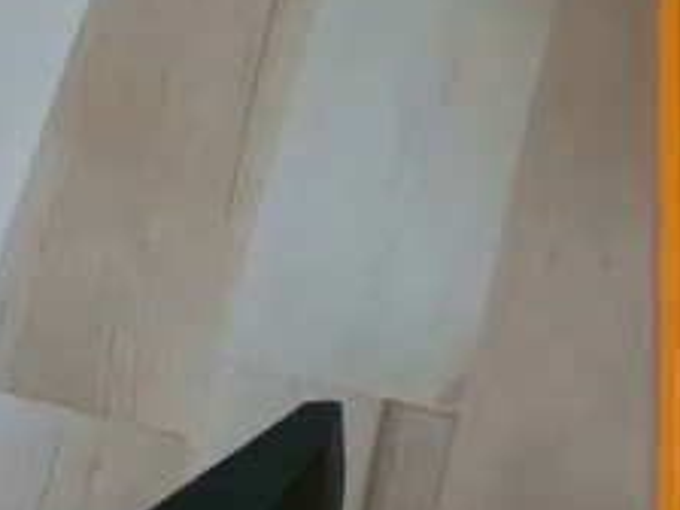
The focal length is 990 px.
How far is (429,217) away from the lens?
0.17m

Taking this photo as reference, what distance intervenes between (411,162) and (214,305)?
43 millimetres

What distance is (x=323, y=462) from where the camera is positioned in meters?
0.09

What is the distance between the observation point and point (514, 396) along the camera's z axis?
163 millimetres

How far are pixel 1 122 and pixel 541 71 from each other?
0.331 feet

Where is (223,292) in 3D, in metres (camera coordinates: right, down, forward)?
(-0.020, 0.007, 0.176)

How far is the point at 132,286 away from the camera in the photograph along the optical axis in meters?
0.18

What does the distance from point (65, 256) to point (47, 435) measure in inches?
1.25

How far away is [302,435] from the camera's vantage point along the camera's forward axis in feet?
0.32

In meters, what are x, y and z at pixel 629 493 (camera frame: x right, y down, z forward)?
(0.048, 0.039, 0.156)

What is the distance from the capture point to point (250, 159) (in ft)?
0.60

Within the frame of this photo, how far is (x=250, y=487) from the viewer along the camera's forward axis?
0.274 feet

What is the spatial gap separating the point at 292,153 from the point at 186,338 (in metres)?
0.04

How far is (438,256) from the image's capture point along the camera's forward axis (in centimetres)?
17.2

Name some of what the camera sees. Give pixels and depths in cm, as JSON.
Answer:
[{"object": "orange pencil", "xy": [678, 174], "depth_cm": 16.6}]
